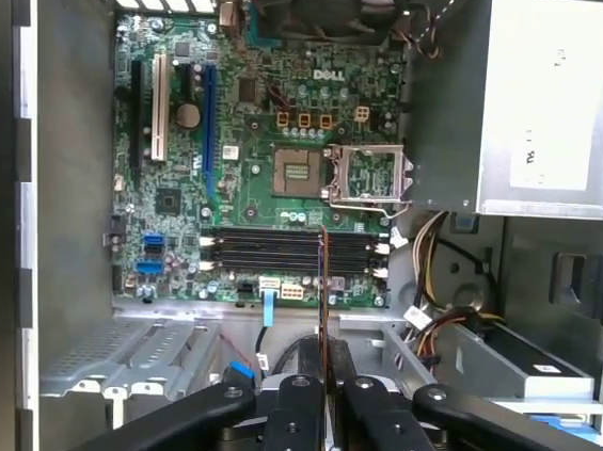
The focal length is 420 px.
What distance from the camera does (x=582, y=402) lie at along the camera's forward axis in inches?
9.44

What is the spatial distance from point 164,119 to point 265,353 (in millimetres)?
228

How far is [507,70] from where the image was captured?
0.230 metres

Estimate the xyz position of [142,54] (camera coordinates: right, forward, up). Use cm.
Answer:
(-13.5, 35.8, 14.5)

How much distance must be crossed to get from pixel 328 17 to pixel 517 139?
0.141 meters

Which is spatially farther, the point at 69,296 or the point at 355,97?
the point at 355,97

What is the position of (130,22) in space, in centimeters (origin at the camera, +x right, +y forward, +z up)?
(-14.4, 35.6, 17.2)

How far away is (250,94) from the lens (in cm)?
36.3

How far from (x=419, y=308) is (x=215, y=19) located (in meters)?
0.309

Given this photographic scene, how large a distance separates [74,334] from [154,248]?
0.093m

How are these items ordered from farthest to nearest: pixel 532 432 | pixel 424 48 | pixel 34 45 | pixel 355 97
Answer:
pixel 355 97
pixel 424 48
pixel 34 45
pixel 532 432

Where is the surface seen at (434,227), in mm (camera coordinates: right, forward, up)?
(117, 371, -2)

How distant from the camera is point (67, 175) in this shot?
292mm

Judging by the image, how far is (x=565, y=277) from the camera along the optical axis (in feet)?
0.796

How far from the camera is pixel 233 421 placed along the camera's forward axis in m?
0.101

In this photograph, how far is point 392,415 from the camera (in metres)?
0.095

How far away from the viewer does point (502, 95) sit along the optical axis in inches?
9.09

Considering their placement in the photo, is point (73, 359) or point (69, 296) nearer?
point (73, 359)

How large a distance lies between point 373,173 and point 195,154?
0.156 meters

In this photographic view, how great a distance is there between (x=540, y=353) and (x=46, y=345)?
0.326m

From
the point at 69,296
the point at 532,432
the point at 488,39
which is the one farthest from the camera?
the point at 69,296

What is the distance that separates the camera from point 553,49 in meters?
0.230

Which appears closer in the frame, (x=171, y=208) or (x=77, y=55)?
(x=77, y=55)
